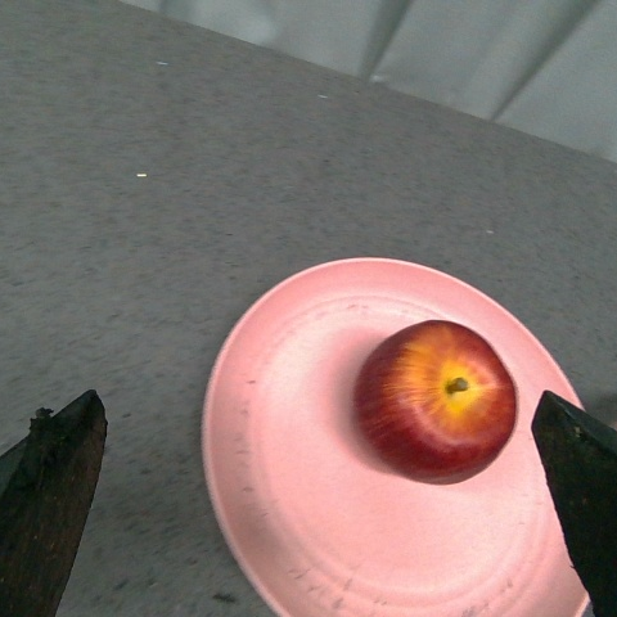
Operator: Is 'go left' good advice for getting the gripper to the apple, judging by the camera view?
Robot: no
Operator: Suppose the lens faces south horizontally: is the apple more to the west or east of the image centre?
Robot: west
